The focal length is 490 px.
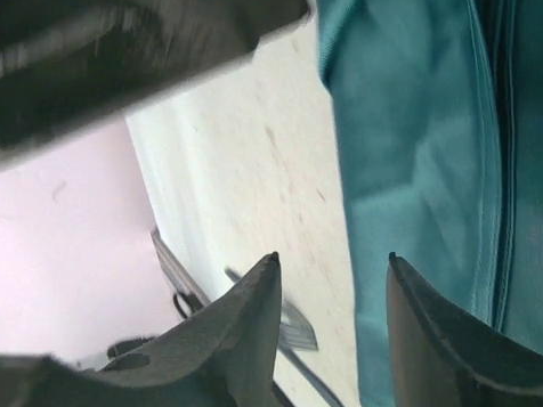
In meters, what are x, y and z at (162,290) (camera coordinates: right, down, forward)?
(-0.199, 0.162, 0.953)

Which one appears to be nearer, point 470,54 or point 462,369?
point 462,369

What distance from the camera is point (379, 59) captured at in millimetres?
163

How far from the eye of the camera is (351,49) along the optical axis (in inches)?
6.75

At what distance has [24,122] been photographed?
5.85 inches

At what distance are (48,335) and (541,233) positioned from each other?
2.937 ft

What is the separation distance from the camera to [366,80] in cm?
17.1

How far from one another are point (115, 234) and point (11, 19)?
2.516 ft

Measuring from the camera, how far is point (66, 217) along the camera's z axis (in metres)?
0.834

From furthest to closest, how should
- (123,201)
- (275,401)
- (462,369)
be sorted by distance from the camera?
(123,201)
(275,401)
(462,369)

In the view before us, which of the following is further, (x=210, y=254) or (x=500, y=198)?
(x=210, y=254)

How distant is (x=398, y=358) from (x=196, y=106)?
13.08 inches

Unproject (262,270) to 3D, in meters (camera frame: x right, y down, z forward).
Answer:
(-0.002, 0.017, 0.128)

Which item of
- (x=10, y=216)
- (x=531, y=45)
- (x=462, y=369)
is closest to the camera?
(x=462, y=369)

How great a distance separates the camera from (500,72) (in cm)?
13.0

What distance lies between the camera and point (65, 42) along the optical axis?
13.9 cm

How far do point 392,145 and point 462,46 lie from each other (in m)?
0.045

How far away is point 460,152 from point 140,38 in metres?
0.098

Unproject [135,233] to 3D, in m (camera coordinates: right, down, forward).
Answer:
(-0.233, 0.052, 0.894)

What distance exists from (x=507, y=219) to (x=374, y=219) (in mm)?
60

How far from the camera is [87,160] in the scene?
2.688ft

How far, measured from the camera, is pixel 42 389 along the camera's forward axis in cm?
3.6

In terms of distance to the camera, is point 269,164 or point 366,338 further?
point 269,164
